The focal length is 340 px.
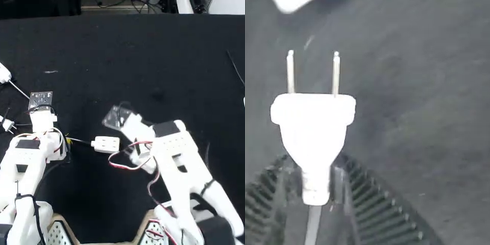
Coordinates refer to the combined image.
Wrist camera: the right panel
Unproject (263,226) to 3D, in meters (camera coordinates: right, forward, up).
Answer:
(-0.026, 0.085, -0.026)

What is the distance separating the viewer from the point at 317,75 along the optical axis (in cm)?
13.6

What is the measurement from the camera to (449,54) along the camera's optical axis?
140 mm

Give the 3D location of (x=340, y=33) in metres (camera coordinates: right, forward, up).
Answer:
(-0.011, 0.131, 0.035)

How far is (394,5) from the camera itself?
0.423 ft

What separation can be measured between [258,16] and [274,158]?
0.062 metres

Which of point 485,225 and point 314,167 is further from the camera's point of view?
point 485,225

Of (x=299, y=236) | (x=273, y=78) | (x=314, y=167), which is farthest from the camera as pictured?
(x=299, y=236)

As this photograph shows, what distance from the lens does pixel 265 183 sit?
99mm

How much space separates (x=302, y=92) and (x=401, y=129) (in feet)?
0.150

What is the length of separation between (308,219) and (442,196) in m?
0.066

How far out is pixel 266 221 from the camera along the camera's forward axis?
86mm

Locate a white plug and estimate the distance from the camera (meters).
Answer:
(314,123), 0.103 meters

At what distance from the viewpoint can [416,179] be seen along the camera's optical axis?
0.163m

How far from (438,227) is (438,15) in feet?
0.339

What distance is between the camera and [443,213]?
17.3cm

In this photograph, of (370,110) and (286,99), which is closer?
(286,99)

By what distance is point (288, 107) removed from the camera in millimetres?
102
